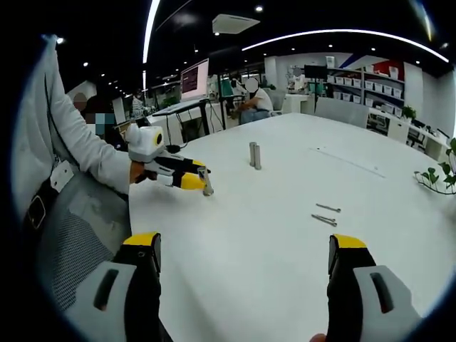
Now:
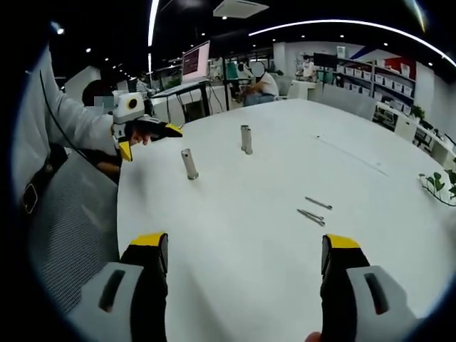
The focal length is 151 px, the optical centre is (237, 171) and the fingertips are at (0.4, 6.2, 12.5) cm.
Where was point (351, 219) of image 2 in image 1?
[357, 219]
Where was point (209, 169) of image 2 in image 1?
[222, 186]
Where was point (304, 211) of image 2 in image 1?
[317, 216]
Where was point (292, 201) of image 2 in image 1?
[302, 209]
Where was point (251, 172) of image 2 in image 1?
[263, 186]
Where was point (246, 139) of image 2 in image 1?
[254, 155]
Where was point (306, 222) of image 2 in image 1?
[319, 225]
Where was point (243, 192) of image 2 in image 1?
[259, 204]
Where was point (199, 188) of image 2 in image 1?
[217, 203]
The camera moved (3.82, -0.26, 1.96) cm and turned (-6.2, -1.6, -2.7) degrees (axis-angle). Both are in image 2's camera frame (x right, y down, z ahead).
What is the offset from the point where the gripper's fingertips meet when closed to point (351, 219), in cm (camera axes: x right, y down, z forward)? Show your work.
Match in image 1: (357, 219)
Lens distortion: too large to triangulate
Estimated depth ~ 18.5 cm
Right of the camera ~ 18.7 cm
Down from the camera ~ 7.8 cm
Offset = (right, down, depth) - fingertips = (18.7, 7.8, 18.5) - (0.4, 6.2, 12.5) = (18.3, 1.6, 6.0) cm
Would the fingertips close on that exact spot? no
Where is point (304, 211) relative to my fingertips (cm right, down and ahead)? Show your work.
Match in image 1: (317, 216)
Lens distortion: too large to triangulate
Estimated depth ~ 21.6 cm
Right of the camera ~ 10.6 cm
Down from the camera ~ 6.3 cm
Offset = (right, down, depth) - fingertips = (10.6, 6.3, 21.6) - (0.4, 6.2, 12.5) = (10.2, 0.1, 9.1) cm
Would the fingertips close on that exact spot? no
